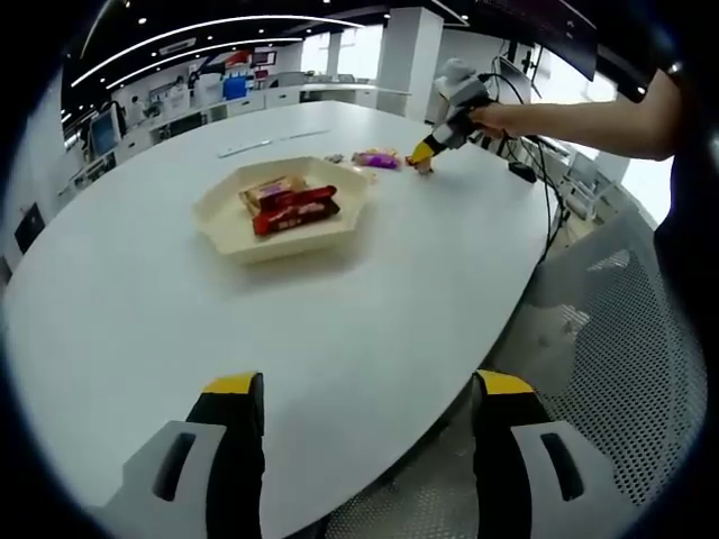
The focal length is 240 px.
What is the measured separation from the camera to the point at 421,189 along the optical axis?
33.7 cm

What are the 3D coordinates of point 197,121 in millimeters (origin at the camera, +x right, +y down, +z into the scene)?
(-1993, -1799, 1848)

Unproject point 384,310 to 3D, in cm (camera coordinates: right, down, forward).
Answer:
(1.5, 2.9, 18.7)

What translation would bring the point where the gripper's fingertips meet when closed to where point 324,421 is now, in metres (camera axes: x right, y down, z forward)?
(-0.023, 0.040, 0.001)

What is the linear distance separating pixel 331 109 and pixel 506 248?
2.869 feet

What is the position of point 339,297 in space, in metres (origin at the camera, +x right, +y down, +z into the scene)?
(-0.021, 0.018, 0.191)

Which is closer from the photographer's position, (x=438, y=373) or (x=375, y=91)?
(x=438, y=373)

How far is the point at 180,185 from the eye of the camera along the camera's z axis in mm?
311

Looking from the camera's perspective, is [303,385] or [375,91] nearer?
[303,385]

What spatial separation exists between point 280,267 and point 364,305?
84 millimetres

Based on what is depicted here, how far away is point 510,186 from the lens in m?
0.427

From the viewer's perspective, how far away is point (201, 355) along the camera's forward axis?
0.140 meters

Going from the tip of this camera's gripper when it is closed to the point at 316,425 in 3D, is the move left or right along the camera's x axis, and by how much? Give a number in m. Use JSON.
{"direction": "left", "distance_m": 0.028}

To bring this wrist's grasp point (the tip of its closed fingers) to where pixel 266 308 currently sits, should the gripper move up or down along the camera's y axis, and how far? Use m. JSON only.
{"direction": "up", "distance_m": 0.024}

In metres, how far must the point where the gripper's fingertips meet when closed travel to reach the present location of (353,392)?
0.031

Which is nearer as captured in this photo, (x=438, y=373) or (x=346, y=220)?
(x=438, y=373)

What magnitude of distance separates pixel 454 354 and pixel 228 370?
0.165 m

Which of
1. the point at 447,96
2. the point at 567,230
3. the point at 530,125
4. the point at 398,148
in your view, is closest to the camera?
the point at 530,125

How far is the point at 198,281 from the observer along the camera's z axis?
18.4 cm

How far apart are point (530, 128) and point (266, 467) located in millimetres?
459

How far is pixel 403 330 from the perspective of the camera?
0.176 m

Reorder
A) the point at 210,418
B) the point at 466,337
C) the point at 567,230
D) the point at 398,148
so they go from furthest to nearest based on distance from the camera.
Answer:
the point at 567,230 > the point at 398,148 > the point at 466,337 > the point at 210,418

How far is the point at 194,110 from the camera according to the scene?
135.1 centimetres

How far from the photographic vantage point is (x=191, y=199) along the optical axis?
279 millimetres

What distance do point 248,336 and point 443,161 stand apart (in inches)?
18.97

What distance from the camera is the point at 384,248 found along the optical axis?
0.776 ft

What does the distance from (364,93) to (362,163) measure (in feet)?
9.601
